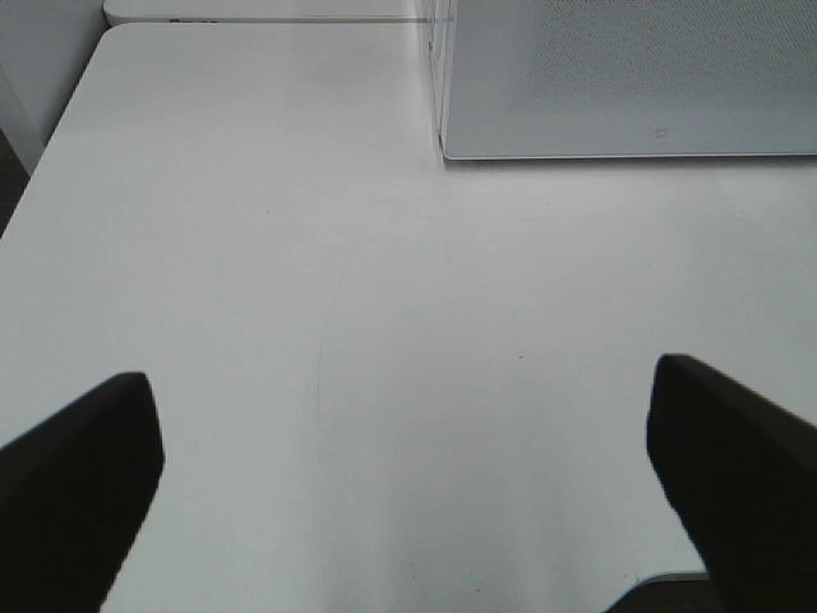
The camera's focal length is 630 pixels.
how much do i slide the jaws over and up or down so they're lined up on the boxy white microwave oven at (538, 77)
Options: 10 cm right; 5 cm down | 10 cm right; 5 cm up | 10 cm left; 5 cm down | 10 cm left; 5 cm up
10 cm right; 5 cm up
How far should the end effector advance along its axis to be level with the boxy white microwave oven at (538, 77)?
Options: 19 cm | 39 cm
39 cm
